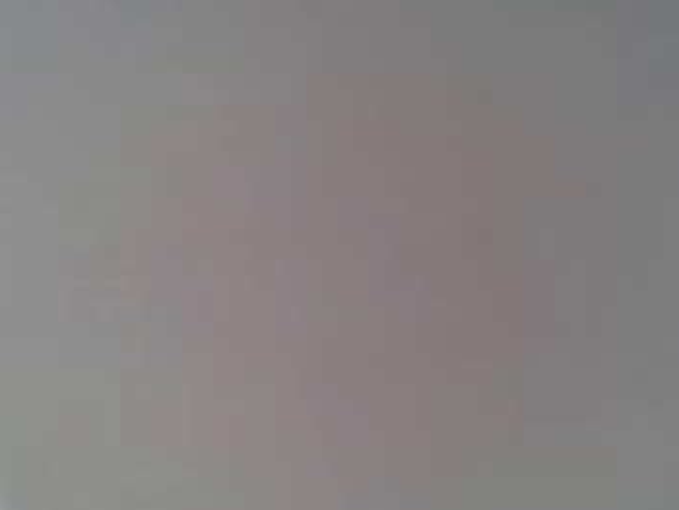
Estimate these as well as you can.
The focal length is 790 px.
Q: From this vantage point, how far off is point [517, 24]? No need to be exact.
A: 6 centimetres
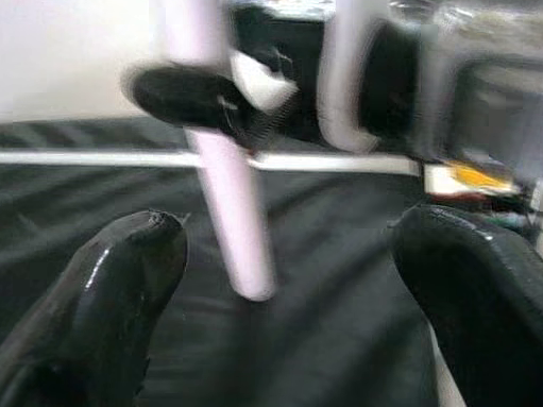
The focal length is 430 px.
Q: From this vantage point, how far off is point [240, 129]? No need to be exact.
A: 18 centimetres
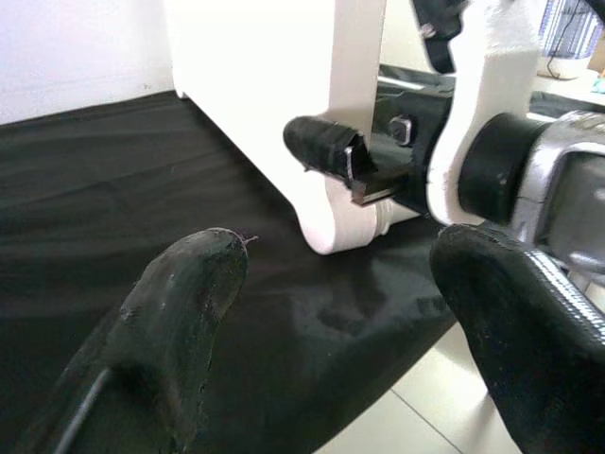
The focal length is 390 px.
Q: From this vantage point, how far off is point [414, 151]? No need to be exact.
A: 16 centimetres
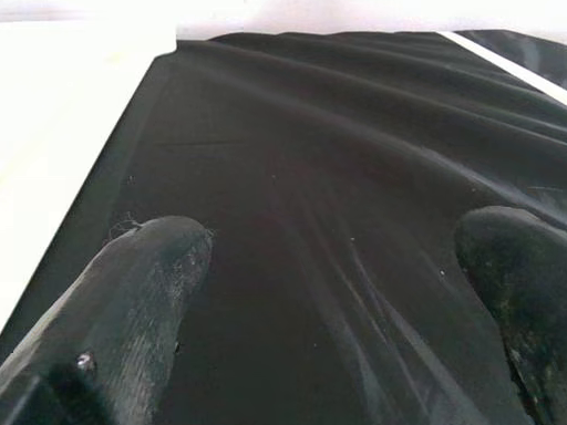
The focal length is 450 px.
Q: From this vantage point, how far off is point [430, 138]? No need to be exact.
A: 34 centimetres
